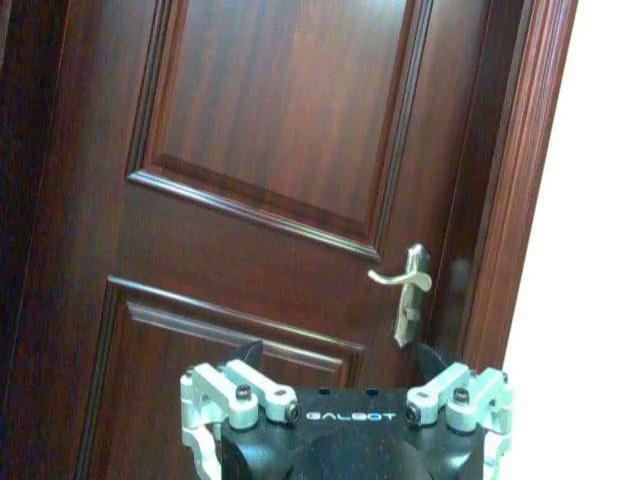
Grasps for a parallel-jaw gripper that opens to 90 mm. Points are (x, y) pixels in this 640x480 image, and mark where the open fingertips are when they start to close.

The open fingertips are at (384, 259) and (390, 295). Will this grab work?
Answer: Yes

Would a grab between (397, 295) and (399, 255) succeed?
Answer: Yes

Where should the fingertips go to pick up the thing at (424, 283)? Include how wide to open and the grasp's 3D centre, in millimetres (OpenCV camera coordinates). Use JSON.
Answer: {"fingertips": [[393, 289], [396, 264]], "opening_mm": 34, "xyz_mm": [126, 43, 586]}

